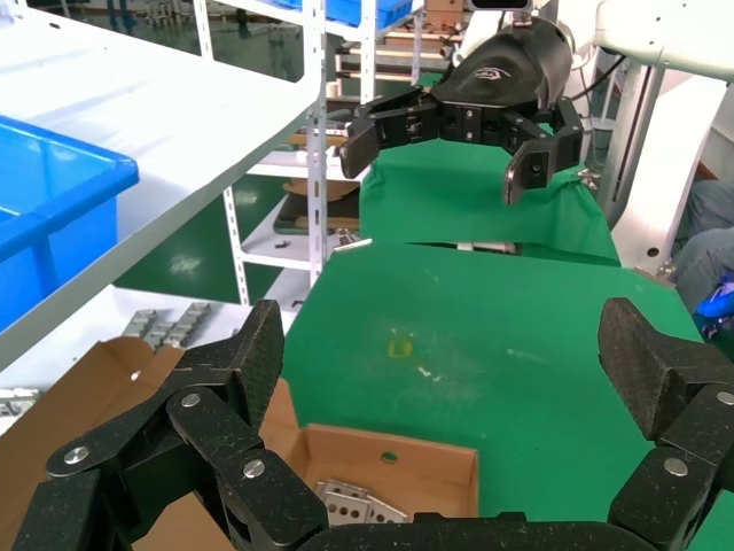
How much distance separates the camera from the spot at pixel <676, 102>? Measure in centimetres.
156.7 cm.
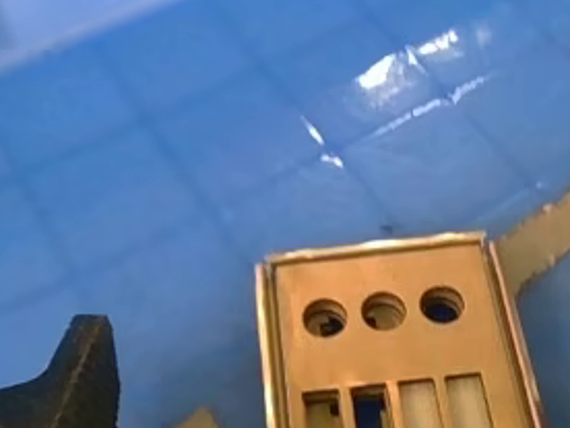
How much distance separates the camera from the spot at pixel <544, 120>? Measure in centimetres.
19.7 cm.
